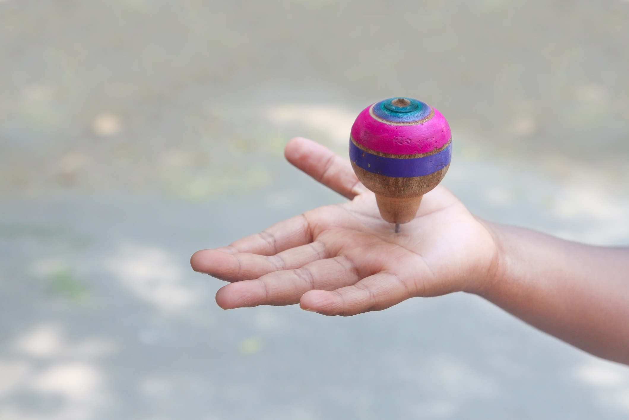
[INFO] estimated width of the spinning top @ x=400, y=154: 5 centimetres
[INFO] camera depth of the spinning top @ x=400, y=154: 43 centimetres
